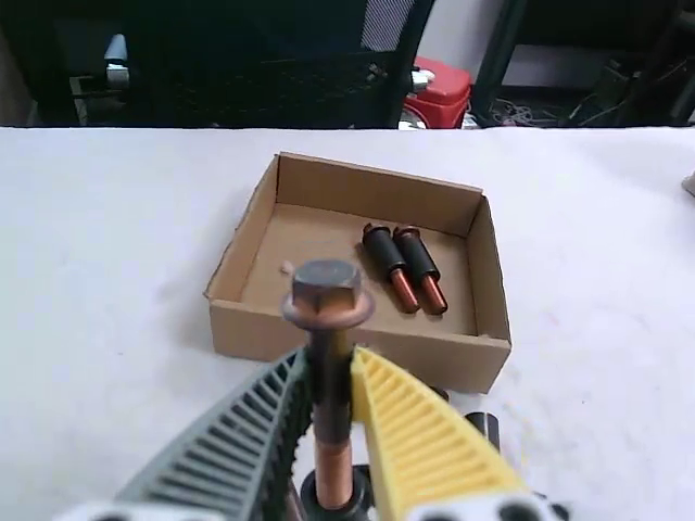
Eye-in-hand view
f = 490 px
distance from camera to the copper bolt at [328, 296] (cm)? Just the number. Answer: 11.1
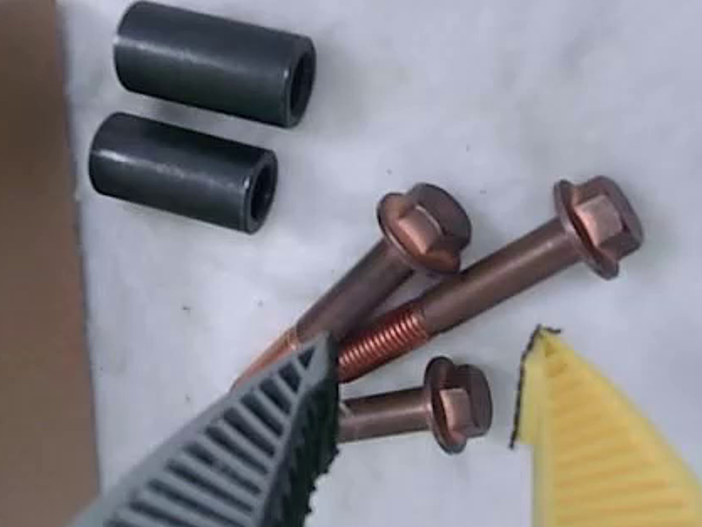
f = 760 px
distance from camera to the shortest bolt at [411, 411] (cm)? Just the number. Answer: 18.3
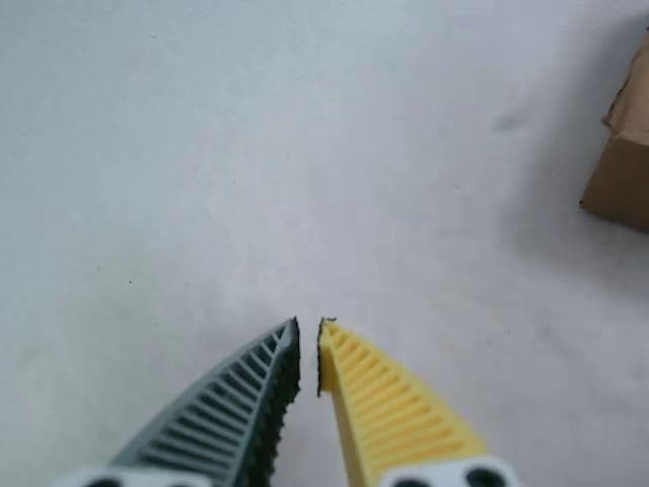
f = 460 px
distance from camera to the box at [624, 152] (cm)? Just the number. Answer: 15.3
